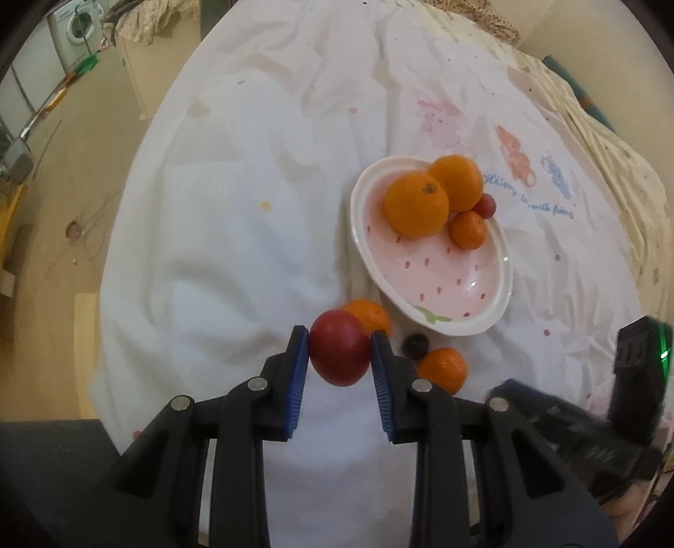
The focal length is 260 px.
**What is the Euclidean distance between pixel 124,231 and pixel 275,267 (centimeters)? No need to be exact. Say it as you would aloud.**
Sixteen centimetres

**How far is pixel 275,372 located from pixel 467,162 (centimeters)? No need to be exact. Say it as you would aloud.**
Twenty-six centimetres

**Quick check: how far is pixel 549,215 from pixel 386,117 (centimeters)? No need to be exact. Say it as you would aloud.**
Thirty-two centimetres

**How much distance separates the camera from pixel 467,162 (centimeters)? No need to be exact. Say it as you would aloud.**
Twenty-three centimetres

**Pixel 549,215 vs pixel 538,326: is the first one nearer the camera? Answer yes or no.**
No

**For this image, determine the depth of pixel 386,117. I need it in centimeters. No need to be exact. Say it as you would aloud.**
Twenty-eight centimetres

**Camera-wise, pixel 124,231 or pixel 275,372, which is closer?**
Pixel 275,372

